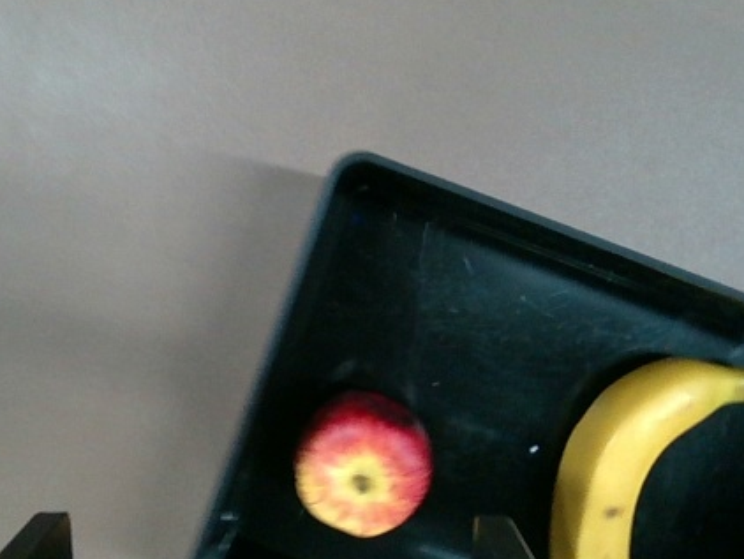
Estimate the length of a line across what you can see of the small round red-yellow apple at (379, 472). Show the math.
Real size ~ 6.7 cm
Opposite edges: (304, 434), (425, 495)
Size in pixels = sqrt((425 - 304)**2 + (495 - 434)**2) = 136 px
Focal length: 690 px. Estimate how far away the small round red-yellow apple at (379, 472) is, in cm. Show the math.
Depth = focal length * real size / size in pixels = 690 * 6.7 / 136 = 34.0 cm
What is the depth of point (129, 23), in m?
0.378
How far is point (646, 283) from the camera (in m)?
0.369
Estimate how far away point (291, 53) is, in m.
0.375
